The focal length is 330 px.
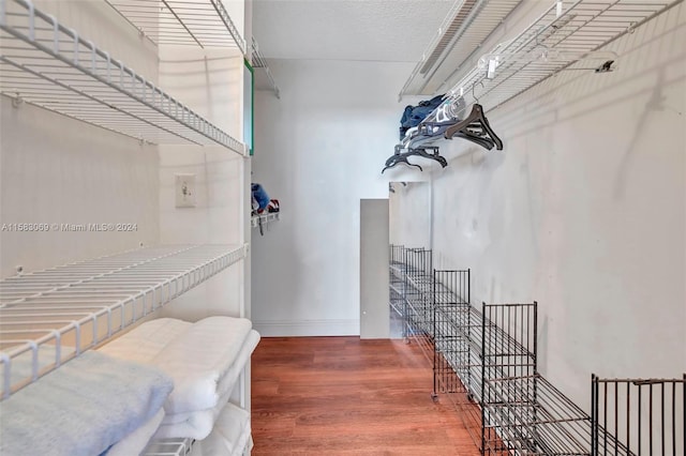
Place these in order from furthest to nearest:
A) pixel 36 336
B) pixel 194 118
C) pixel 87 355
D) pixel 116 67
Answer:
pixel 194 118 > pixel 87 355 > pixel 116 67 > pixel 36 336

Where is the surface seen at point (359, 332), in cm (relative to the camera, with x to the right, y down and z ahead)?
(15, 96, 300)

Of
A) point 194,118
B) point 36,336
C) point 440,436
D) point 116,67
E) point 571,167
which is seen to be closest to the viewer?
point 36,336

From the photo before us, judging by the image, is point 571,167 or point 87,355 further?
point 571,167

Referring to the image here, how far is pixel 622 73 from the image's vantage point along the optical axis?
3.34 feet

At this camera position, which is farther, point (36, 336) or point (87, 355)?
point (87, 355)

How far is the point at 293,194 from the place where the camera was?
2979mm

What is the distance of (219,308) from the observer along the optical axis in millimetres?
1236

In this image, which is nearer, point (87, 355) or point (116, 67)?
point (116, 67)

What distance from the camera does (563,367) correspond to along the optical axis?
4.20ft

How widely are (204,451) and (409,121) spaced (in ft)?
7.92

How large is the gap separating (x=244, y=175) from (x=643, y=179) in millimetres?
1295

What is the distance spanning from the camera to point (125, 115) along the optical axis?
0.79m

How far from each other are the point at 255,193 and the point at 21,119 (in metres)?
1.71

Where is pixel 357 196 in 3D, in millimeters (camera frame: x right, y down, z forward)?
(133, -291, 3014)

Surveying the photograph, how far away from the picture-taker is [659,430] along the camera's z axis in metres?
0.90

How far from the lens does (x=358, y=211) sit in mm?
3018

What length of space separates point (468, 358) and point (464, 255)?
66 cm

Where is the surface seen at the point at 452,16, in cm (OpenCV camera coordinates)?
(53, -101, 157)

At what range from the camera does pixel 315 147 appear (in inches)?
117

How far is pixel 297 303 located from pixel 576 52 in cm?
260

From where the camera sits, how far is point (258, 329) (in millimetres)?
2963

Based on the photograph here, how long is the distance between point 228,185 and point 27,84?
66 centimetres
